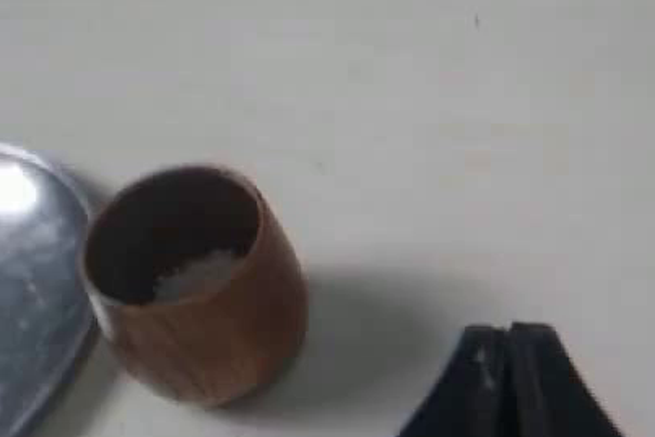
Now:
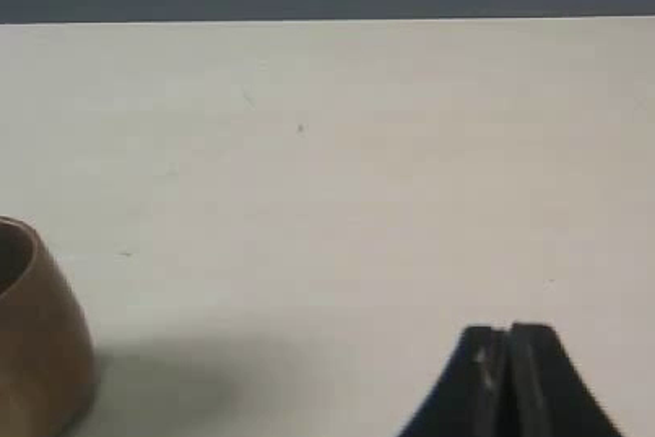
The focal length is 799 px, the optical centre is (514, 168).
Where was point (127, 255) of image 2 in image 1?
[321, 169]
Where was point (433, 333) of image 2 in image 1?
[618, 296]
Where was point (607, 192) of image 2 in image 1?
out of view
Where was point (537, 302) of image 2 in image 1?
out of view
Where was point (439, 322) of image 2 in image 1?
[625, 283]
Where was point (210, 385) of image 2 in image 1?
[407, 327]
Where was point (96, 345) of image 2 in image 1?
[301, 268]
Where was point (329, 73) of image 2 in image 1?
out of view
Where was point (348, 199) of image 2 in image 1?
[530, 122]
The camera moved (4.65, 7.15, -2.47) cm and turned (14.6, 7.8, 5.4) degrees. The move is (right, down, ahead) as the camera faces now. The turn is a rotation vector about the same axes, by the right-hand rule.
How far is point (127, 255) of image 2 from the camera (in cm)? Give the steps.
Match in image 1: (321, 169)
Lens distortion: small
Without the rotation = (321, 169) rotated by (-14.6, -7.8, -5.4) degrees = (202, 408)
Shift in y = 408 - 255 = 153 px
Pixels from centre = 408 - 168 = 240 px
Depth = (focal length * move down - pixels from centre * move ahead) / shift = (799 * 7.15 - 240 * (-2.47)) / 153 = (5712.85 - (-592.8)) / 153 = 6305.65 / 153 = 41.2 cm
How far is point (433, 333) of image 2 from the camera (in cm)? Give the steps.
Match in image 1: (618, 296)
Lens distortion: small
Without the rotation = (618, 296) rotated by (-14.6, -7.8, -5.4) degrees = (534, 510)
Shift in y = 510 - 333 = 177 px
Pixels from centre = 510 - 168 = 342 px
Depth = (focal length * move down - pixels from centre * move ahead) / shift = (799 * 7.15 - 342 * (-2.47)) / 177 = (5712.85 - (-844.74)) / 177 = 6557.59 / 177 = 37.0 cm
